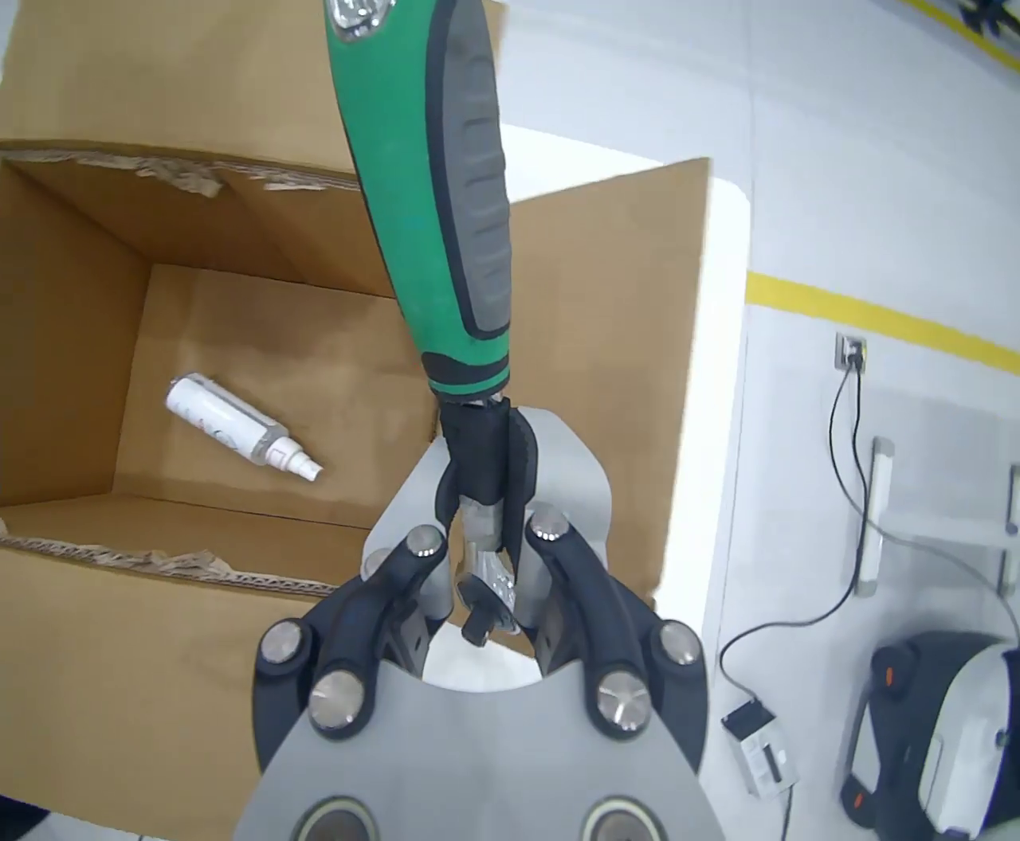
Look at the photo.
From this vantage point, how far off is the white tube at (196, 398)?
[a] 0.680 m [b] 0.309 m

b

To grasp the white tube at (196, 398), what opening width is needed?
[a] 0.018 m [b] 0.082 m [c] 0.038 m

c

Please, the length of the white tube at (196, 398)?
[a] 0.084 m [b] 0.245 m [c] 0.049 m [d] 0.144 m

d

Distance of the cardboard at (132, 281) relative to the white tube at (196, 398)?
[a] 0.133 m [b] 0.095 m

a

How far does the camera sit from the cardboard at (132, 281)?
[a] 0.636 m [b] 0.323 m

b

